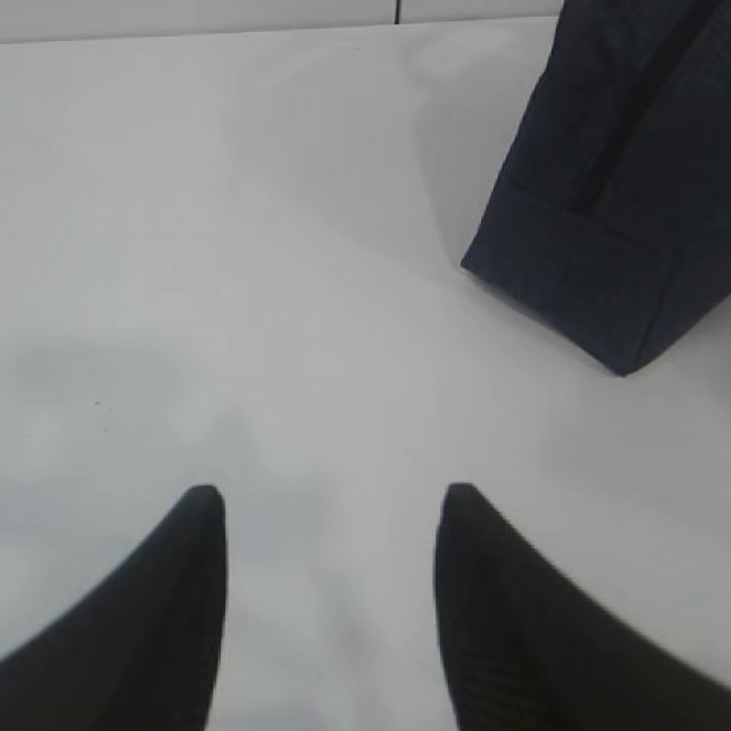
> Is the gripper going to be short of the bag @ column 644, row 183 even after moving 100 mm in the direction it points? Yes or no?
yes
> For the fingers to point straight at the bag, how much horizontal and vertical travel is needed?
155 mm to the right, then 13 mm up
